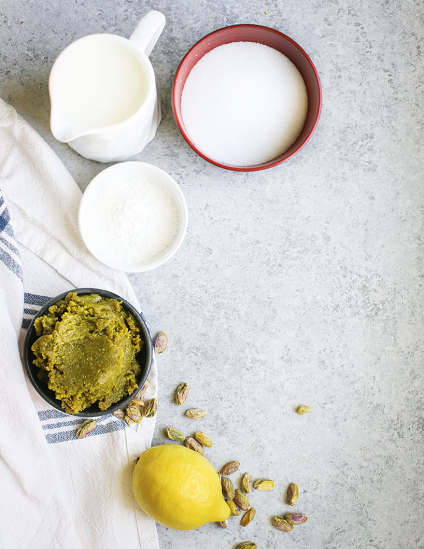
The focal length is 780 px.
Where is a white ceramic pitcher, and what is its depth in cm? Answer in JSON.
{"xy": [106, 92], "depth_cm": 62.0}
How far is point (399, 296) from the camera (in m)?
0.707
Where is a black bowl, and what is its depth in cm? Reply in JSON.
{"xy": [93, 408], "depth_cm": 64.1}
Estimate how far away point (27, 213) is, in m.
0.678
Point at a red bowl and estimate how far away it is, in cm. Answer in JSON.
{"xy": [267, 41], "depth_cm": 66.4}
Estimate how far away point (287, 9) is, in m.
0.693
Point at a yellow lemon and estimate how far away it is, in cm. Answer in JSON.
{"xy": [178, 488], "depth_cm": 63.1}
